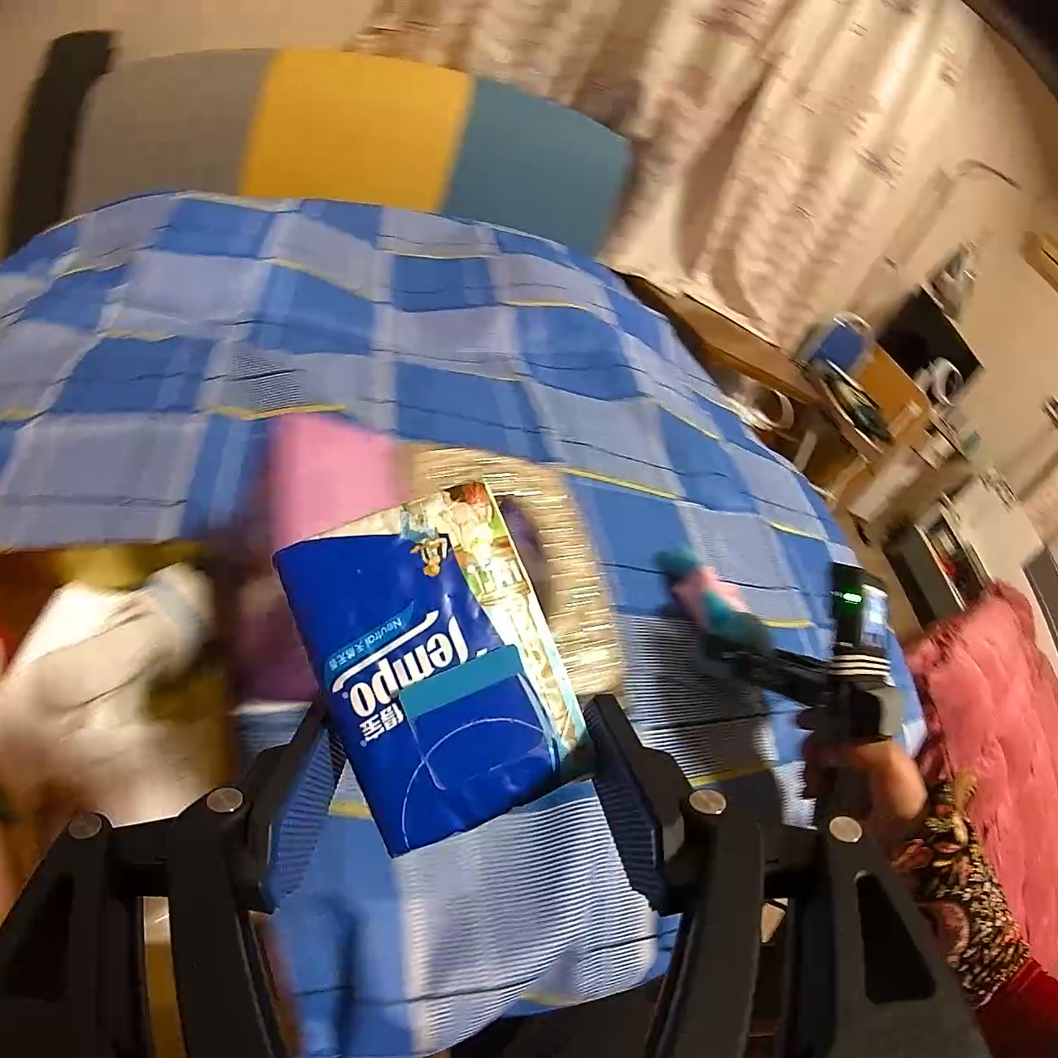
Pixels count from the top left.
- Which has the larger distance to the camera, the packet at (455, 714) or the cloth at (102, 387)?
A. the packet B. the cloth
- B.
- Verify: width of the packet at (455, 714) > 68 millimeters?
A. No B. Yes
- A.
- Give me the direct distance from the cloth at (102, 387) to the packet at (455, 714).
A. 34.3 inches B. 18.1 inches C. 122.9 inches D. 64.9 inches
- B.
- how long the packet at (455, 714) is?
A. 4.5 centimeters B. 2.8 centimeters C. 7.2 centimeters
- C.
